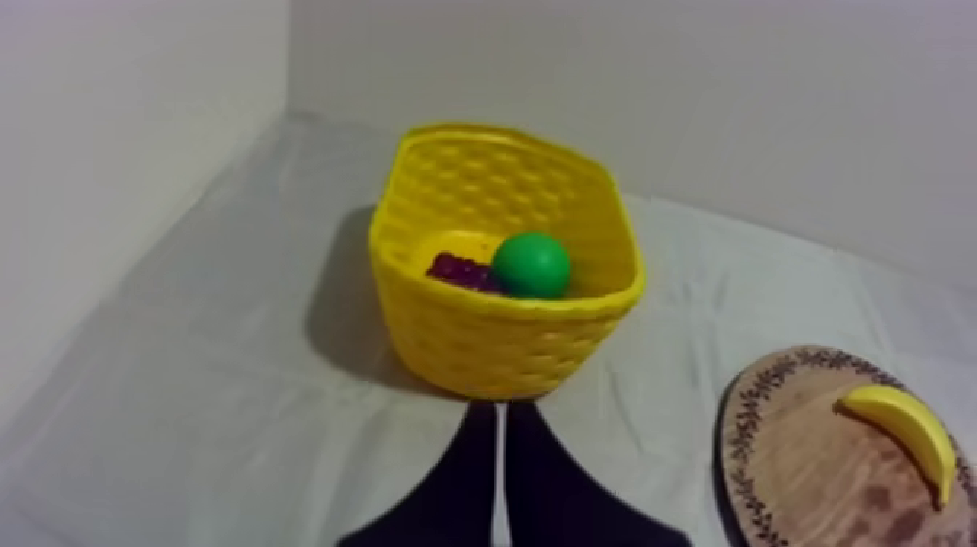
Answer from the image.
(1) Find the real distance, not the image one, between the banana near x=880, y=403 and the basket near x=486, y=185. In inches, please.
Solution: 16.8 in
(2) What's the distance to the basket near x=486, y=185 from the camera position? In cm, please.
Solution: 53.4 cm
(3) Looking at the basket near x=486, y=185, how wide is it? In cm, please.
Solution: 17.3 cm
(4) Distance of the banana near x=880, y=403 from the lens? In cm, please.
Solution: 40.4 cm
